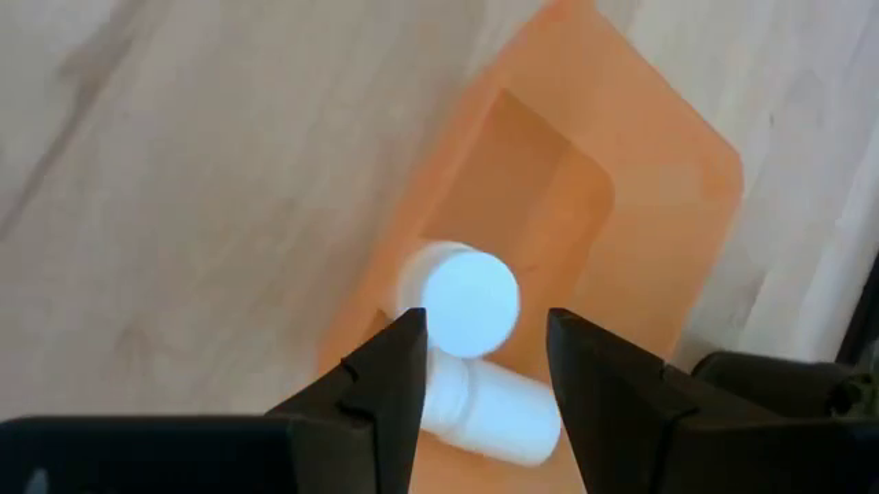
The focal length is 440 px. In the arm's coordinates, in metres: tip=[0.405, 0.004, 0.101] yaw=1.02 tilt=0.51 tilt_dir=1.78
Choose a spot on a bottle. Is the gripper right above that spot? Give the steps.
Bottle: at (489, 413)
Going straight down, the gripper lands at: (380, 286)
Gap right in the picture ≈ 0.037 m
Gap up in the picture ≈ -0.051 m
Picture right, in the arm's axes = (cos(yaw), sin(yaw)) = (cos(1.02), sin(1.02)) = (0.523, 0.852)
Picture up, in the arm's axes = (-sin(yaw), cos(yaw)) = (-0.852, 0.523)
Move = gap right × picture right + gap up × picture up = 0.037 × (0.523, 0.852) + (-0.051) × (-0.852, 0.523) = (0.063, 0.005) m
Goal = tip + move = (0.405, 0.004) + (0.063, 0.005) = (0.468, 0.009) m
Distance to move = √(0.063² + 0.005²) = 0.063 m
Lined up (within 0.02 m)? 0.063 ≥ 0.02, so no
